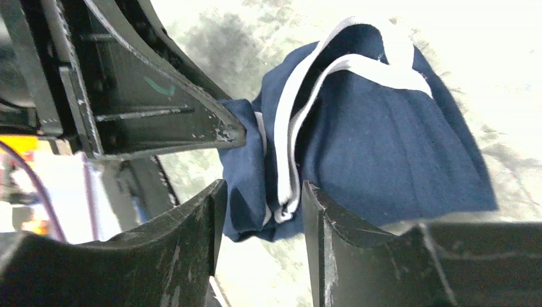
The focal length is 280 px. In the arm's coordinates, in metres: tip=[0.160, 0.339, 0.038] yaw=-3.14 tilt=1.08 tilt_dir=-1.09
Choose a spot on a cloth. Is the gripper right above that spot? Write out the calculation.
Cloth: pixel (353, 121)
Spot straight below the gripper: (267, 186)
Gap right in the picture: about 0.041 m
Gap up in the picture: about 0.033 m
Picture right, in the arm's axes = (cos(yaw), sin(yaw)) = (cos(-3.14), sin(-3.14)) = (-1.000, -0.002)
Picture up, in the arm's axes = (-sin(yaw), cos(yaw)) = (0.002, -1.000)
Move = gap right * picture right + gap up * picture up = 0.041 * (-1.000, -0.002) + 0.033 * (0.002, -1.000) = (-0.041, -0.033) m
Goal = tip + move = (0.160, 0.339) + (-0.041, -0.033) = (0.119, 0.306) m
Distance to move = sqrt((-0.041)^2 + (-0.033)^2) = 0.053 m
Lined up (within 0.02 m)? 0.053 >= 0.02, so no
